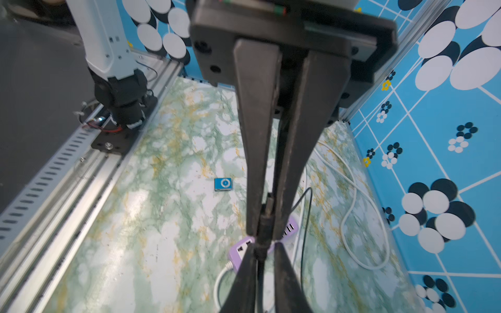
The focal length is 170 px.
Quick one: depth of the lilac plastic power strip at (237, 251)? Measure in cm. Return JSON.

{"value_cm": 34.7}

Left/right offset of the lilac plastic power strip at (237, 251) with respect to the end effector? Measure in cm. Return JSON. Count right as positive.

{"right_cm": -4.7}

